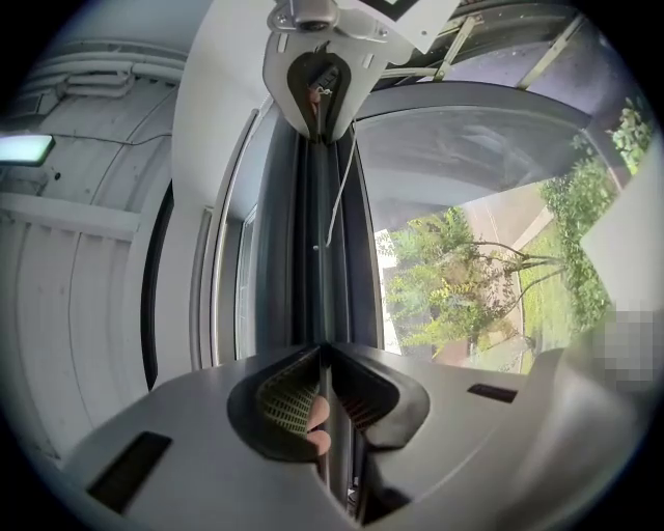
What distance is the rail at <316, 249> from the camera at in centimetres? Round it. Leave out the unit. 13
Depth to point <200, 271>, please. (in centimetres) Round it. Leave out the unit. 58
How far from point <307, 320> is the rail at <316, 249> in centimetres? Round it. Leave out the unit. 6
I'm wondering how far point <280, 250> is from point <353, 225>. (in centimetres) Round it. Leave out the unit. 7
